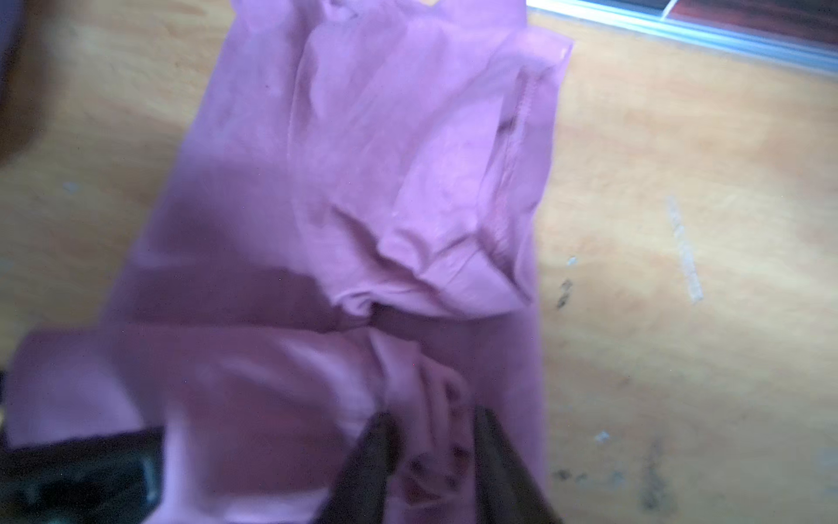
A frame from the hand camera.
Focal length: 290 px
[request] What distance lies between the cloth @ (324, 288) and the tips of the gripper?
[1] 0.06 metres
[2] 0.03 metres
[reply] 1
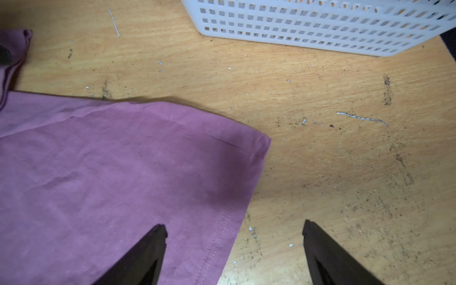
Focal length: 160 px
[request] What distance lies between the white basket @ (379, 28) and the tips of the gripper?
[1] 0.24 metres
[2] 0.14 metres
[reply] 1
